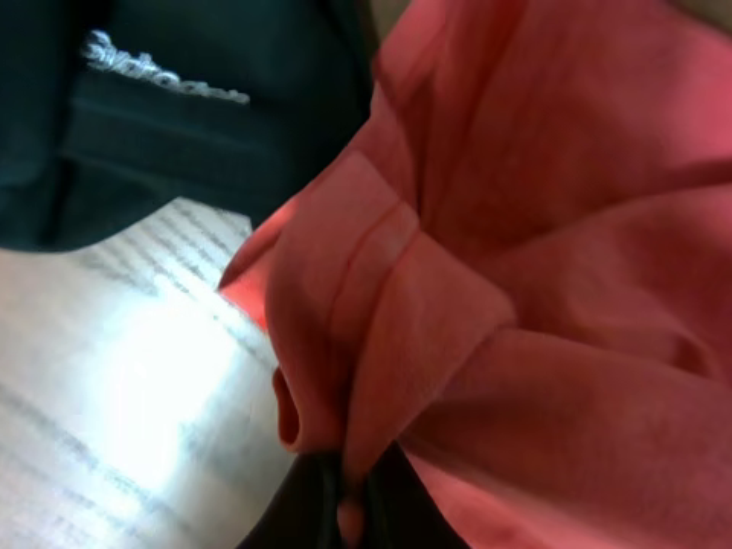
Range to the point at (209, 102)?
Roughly 5.3 inches.
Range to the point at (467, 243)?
Roughly 6.6 inches.
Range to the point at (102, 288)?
Roughly 6.5 inches.
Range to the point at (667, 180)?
Roughly 6.5 inches.
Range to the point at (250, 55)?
Roughly 5.3 inches.
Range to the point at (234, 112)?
Roughly 5.3 inches.
